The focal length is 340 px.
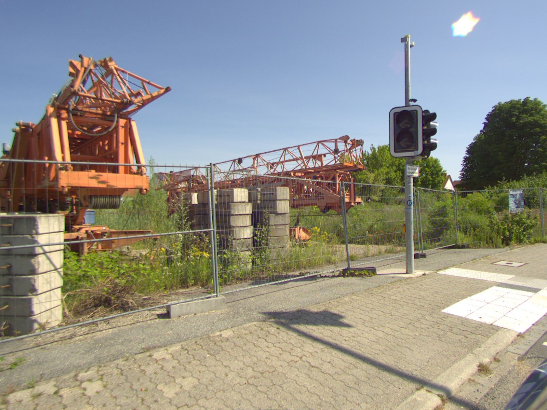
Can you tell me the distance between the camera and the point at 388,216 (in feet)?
53.3

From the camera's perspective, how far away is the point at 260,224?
353 inches

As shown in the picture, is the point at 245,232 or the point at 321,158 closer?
the point at 245,232

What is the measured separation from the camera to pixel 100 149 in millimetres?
6158

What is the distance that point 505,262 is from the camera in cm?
806

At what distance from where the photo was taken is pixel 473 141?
56.6m

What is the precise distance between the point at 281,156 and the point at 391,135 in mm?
7171

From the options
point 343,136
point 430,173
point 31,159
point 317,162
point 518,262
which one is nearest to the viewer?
point 31,159

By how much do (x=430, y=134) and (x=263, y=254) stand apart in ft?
14.9

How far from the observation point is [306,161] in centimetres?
1308

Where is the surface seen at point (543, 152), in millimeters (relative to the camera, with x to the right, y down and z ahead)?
(31795, -5990, 39832)

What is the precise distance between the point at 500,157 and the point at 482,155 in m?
2.54

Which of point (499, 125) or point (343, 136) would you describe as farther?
point (499, 125)

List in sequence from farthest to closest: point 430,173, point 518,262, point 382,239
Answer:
point 430,173 > point 382,239 > point 518,262

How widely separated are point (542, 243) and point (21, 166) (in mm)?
15329

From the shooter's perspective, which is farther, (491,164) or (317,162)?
(491,164)

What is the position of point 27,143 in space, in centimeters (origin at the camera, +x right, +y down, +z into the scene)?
(-541, -130, 745)

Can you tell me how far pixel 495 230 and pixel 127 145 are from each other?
12.6 meters

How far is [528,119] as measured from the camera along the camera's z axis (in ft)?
134

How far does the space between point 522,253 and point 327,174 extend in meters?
6.31

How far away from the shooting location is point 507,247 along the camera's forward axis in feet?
36.2

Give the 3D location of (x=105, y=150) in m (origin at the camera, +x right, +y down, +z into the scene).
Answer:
(-2.97, -0.92, 5.98)

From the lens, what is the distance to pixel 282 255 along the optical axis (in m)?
8.40
